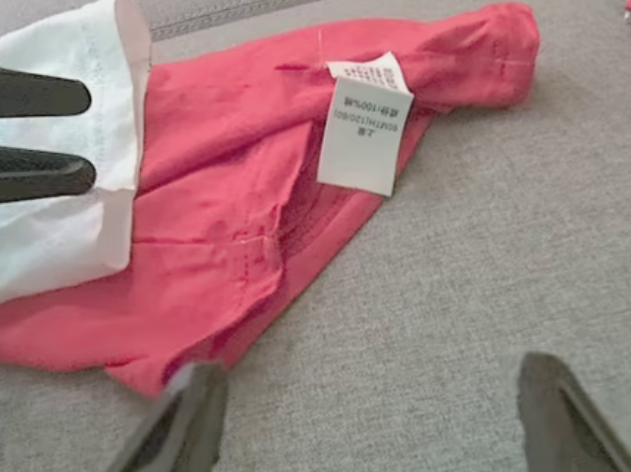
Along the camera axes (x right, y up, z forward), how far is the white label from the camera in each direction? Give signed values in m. (0.002, 0.067, 0.231)
